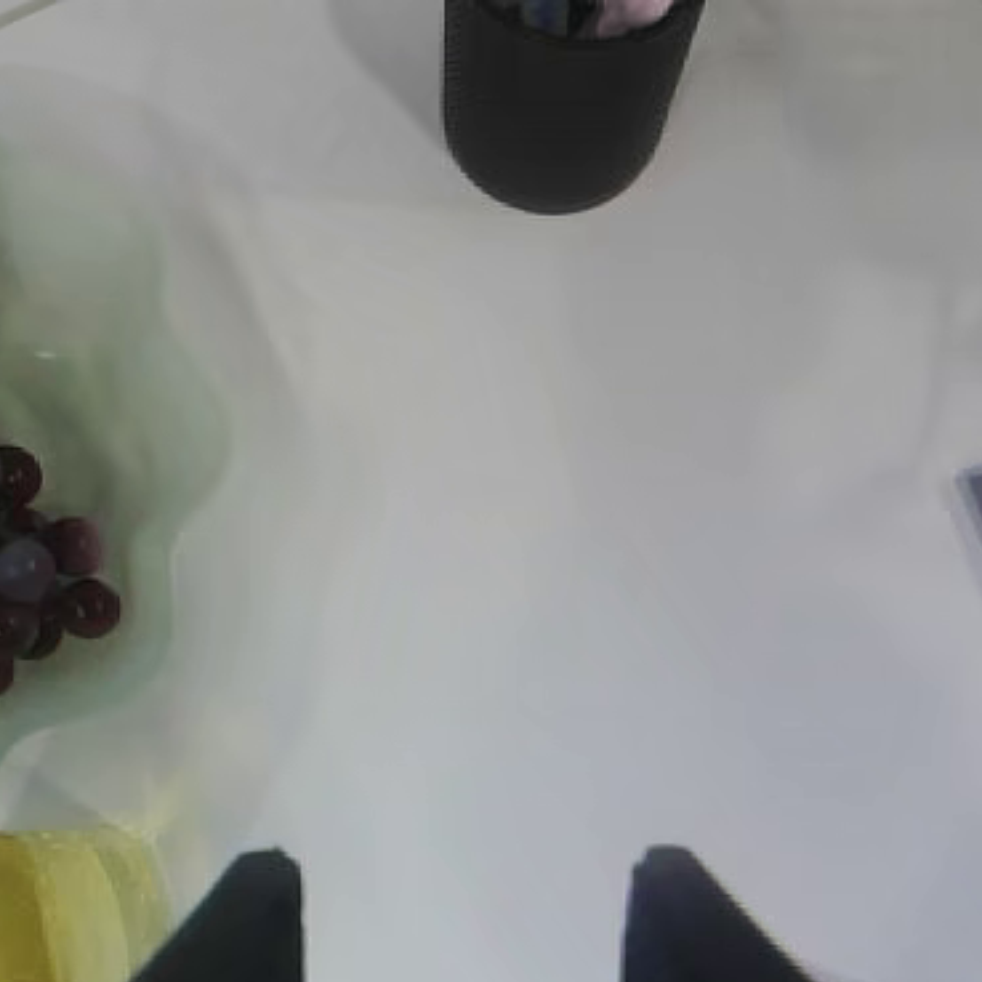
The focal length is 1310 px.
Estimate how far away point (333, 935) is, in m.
0.425
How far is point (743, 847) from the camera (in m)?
0.430
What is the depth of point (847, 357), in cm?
46.0
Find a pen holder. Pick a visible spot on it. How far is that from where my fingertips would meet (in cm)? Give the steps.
Where the fingertips would meet: pixel (465, 940), depth ≈ 12.0 cm
Pen holder: pixel (554, 121), depth ≈ 41.1 cm
Ahead = object depth − fingertip depth = 41.1 − 12.0 = 29.1 cm
Right of the fingertips ≈ 3.3 cm
Down from the fingertips ≈ -18.0 cm
Straight-line distance = √(ahead² + right² + down²) = √(29.1² + 3.3² + (-18.0)²) = 34.4 cm
